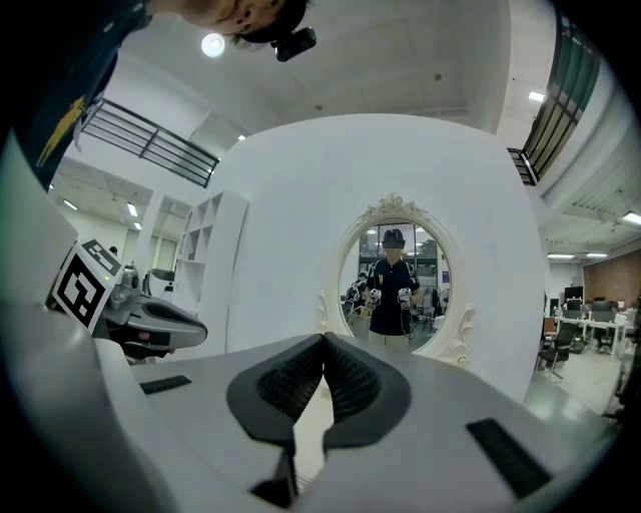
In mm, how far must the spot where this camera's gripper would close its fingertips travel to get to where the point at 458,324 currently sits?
578

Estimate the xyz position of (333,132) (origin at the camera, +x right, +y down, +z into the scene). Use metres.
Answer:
(0.070, -0.940, 0.938)

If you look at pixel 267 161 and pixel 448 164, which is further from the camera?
pixel 267 161

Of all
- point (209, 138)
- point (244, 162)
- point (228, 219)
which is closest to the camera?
point (228, 219)

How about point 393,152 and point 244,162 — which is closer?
point 393,152

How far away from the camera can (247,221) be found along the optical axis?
1221mm

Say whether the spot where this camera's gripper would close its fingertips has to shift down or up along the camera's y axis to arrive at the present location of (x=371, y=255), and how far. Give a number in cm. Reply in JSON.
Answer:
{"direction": "up", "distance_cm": 6.4}

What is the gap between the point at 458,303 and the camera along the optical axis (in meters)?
0.41

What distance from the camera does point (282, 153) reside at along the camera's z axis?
119.5 cm

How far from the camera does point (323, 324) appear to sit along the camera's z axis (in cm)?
65.1

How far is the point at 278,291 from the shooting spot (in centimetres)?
87.9

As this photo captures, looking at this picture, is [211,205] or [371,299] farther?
[211,205]

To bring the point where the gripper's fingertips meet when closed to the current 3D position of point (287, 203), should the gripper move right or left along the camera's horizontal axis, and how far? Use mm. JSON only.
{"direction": "left", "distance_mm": 238}

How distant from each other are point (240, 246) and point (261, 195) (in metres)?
0.47

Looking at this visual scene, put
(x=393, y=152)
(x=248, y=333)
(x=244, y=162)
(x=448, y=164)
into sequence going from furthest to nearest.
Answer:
(x=244, y=162), (x=248, y=333), (x=393, y=152), (x=448, y=164)

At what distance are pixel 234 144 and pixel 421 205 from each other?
10.707 feet

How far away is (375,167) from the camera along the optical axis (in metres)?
0.71

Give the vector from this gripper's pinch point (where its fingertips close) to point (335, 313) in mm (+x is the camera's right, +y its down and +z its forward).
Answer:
(56, 183, 525)

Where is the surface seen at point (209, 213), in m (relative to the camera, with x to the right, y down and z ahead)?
(-1.046, -0.410, 1.171)

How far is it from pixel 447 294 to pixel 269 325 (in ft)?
3.08

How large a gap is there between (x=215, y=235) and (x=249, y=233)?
276 millimetres

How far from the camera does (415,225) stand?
578mm

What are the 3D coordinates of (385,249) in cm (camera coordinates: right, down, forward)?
(26.9, -3.7, 63.4)

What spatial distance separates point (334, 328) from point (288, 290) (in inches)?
13.83

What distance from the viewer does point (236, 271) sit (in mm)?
1158

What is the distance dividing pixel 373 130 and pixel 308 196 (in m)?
0.60

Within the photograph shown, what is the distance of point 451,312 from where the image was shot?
429mm
